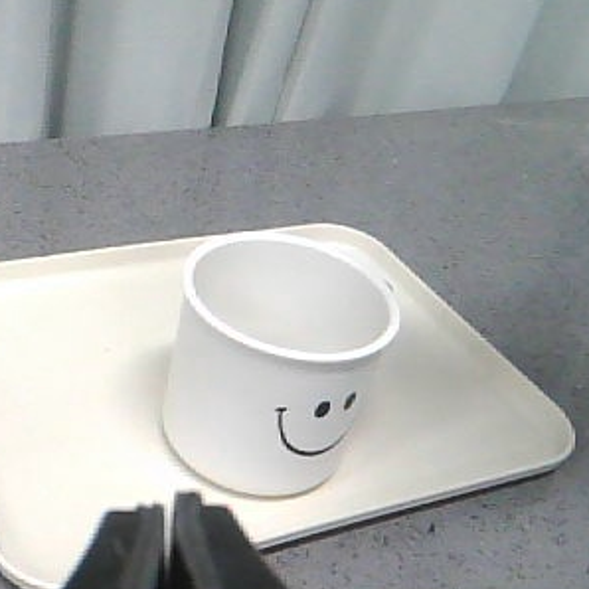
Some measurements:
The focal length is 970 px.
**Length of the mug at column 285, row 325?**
11.7 centimetres

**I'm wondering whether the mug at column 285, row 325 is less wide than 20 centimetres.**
yes

